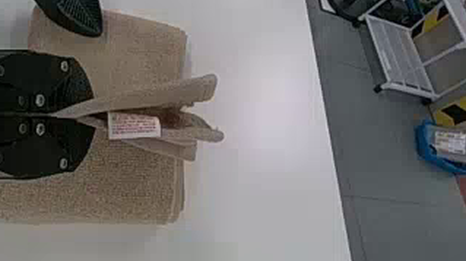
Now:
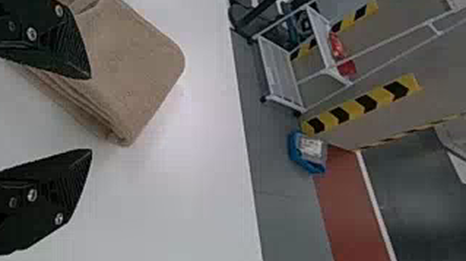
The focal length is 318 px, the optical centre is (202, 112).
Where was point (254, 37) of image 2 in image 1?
[361, 17]
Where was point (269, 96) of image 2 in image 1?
[385, 85]
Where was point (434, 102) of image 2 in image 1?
out of view
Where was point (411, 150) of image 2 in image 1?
out of view
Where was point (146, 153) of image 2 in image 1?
[192, 188]
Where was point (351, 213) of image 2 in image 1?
out of view
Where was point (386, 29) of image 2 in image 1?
out of view
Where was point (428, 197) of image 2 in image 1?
out of view
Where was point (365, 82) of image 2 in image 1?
out of view
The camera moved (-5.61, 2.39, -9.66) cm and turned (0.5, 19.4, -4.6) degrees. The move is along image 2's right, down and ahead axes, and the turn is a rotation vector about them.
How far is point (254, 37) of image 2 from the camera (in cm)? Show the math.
Same point in image 1: (361, 17)
Lens distortion: small
With the camera's turn undone = (361, 17) rotated by (-0.5, -19.4, 4.6) degrees = (248, 37)
Disparity in x = 248 - 254 = -6 px, too small to triangulate
Depth by eye ~ 238.9 cm
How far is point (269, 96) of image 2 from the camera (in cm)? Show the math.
Same point in image 1: (385, 85)
Lens distortion: small
With the camera's turn undone = (385, 85) rotated by (-0.5, -19.4, 4.6) degrees = (262, 100)
Disparity in x = 262 - 269 = -7 px, too small to triangulate
Depth by eye ~ 216.1 cm
